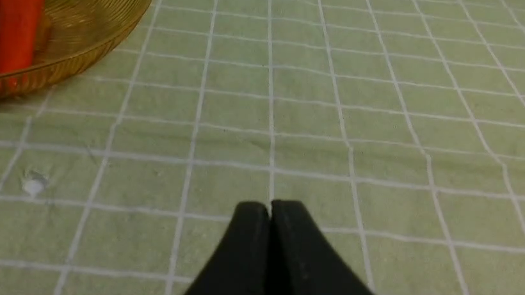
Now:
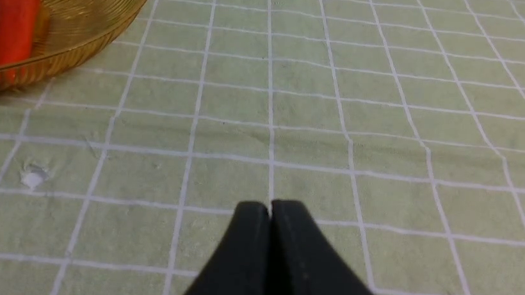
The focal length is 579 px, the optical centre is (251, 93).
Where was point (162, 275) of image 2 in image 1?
[163, 282]
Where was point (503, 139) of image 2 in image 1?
[503, 146]
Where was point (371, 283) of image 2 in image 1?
[371, 287]
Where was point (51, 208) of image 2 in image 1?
[52, 215]
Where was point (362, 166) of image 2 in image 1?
[363, 173]
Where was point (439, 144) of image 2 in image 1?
[439, 151]
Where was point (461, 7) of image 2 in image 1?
[460, 15]
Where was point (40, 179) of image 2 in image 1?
[40, 186]
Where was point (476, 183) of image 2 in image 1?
[476, 190]
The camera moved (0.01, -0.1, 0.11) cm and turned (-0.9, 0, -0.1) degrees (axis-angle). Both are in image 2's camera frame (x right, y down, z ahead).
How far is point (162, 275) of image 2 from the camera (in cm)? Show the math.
In image 1: (163, 282)
Lens distortion: small
With the camera's turn undone = (163, 282) rotated by (0.9, 0, 0.1) degrees = (163, 272)
Parallax in y = 272 - 275 = -3 px, too small to triangulate
Estimated depth: about 27.5 cm
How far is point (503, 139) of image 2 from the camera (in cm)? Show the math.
In image 1: (503, 146)
Lens distortion: small
With the camera's turn undone = (503, 146) rotated by (0.9, 0, 0.1) degrees = (503, 137)
Parallax in y = 137 - 139 = -2 px, too small to triangulate
Estimated depth: about 39.8 cm
